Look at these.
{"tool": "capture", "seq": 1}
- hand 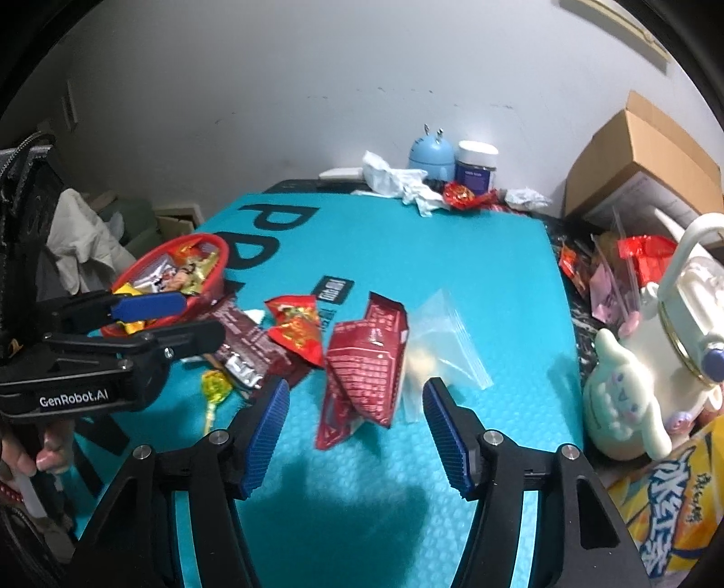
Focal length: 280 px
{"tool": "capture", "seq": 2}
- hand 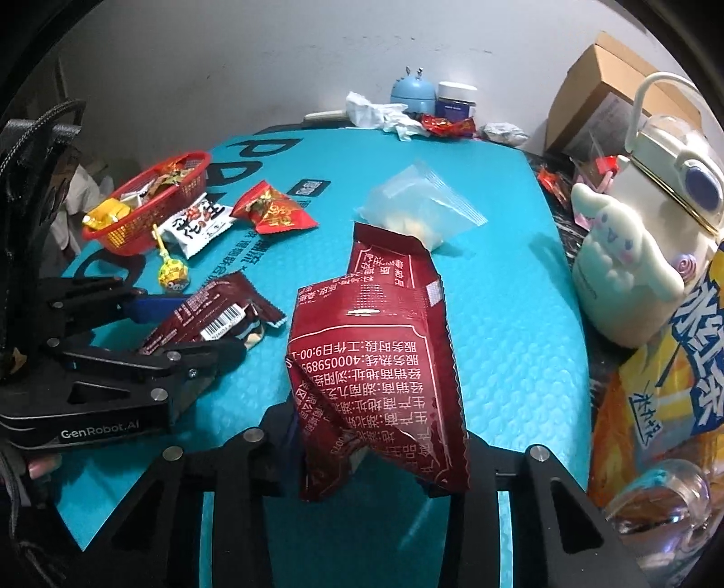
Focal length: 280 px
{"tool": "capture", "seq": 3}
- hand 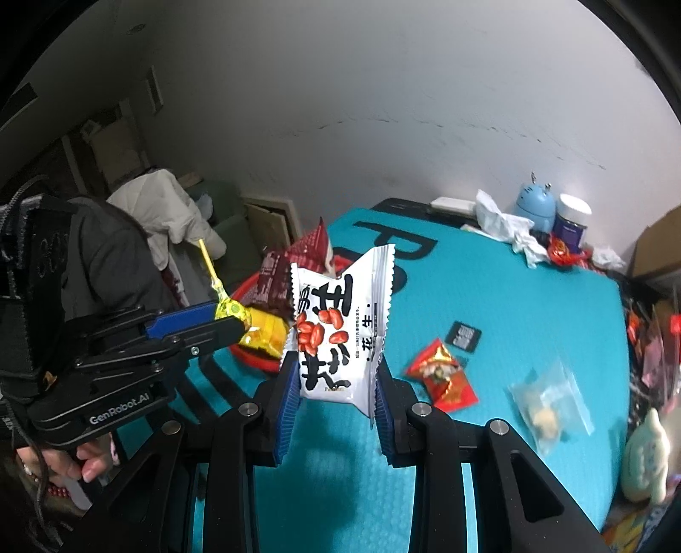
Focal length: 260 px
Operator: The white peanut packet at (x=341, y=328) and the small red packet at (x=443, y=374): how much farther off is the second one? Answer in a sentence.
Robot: From the camera, the small red packet at (x=443, y=374) is more distant than the white peanut packet at (x=341, y=328) by 112 mm.
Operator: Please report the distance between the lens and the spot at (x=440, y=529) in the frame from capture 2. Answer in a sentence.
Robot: The spot at (x=440, y=529) in the frame from capture 2 is at a depth of 86 mm.
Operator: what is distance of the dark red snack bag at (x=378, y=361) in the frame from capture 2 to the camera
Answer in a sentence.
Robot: The picture puts the dark red snack bag at (x=378, y=361) in the frame from capture 2 at a depth of 76 mm.
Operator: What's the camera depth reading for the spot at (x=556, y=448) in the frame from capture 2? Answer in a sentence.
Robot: As far as I can tell, the spot at (x=556, y=448) in the frame from capture 2 is 95 mm from the camera.
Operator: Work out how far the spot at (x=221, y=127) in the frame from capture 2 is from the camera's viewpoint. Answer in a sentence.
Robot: The depth at the spot at (x=221, y=127) in the frame from capture 2 is 615 mm.
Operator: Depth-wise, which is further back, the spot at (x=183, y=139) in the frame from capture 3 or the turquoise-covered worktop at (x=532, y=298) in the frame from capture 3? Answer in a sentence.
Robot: Of the spot at (x=183, y=139) in the frame from capture 3 and the turquoise-covered worktop at (x=532, y=298) in the frame from capture 3, the one with the larger depth is the spot at (x=183, y=139) in the frame from capture 3.
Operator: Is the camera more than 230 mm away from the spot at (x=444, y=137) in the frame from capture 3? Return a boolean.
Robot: True
